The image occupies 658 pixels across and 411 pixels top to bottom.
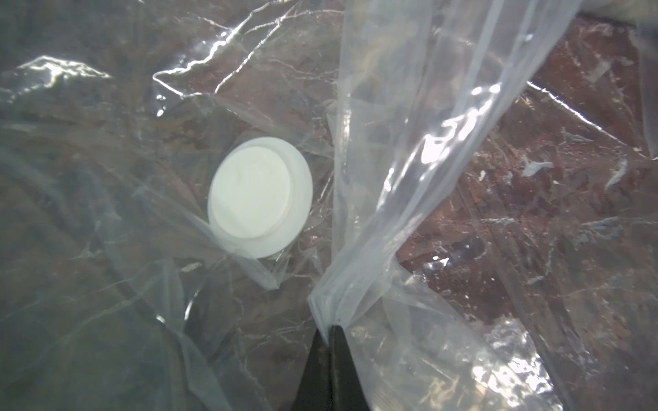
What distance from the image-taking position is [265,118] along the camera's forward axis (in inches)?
6.28

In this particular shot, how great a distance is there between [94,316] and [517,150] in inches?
10.95

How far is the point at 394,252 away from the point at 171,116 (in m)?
0.170

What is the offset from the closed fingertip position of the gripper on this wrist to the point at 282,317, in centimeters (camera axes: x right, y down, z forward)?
(-2.5, 0.8, 3.1)

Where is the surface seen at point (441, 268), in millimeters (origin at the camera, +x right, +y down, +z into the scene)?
(68, 36, 139)

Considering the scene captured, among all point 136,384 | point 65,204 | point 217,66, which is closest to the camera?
point 136,384

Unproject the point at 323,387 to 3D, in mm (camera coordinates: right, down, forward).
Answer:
(-1, 48, 65)

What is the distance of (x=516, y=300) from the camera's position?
135mm

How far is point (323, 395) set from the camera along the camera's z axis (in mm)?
63

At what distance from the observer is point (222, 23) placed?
180 mm

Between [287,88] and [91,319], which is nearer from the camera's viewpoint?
[91,319]

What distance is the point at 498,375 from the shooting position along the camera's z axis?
124mm

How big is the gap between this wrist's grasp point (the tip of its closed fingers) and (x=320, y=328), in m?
0.009

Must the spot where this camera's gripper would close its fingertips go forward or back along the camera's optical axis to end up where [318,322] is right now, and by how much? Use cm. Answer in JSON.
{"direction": "forward", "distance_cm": 3.1}

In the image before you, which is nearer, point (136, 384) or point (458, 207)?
point (136, 384)

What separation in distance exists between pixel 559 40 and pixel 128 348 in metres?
0.368

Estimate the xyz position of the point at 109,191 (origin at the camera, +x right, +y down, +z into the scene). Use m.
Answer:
(-0.134, -0.007, 0.140)

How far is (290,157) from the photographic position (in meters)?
0.150

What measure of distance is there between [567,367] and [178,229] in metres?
0.232

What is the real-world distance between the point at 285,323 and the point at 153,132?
14.3 cm

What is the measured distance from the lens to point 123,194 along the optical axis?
0.140 m

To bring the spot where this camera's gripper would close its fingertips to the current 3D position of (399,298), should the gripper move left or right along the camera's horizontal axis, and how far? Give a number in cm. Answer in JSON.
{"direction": "right", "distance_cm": 4.1}

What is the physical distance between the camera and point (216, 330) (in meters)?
0.123

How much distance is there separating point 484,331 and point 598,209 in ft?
0.380

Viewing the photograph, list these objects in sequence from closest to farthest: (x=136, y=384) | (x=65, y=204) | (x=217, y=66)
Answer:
1. (x=136, y=384)
2. (x=65, y=204)
3. (x=217, y=66)

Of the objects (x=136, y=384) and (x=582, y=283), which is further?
(x=582, y=283)

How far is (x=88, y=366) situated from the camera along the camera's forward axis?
116 mm
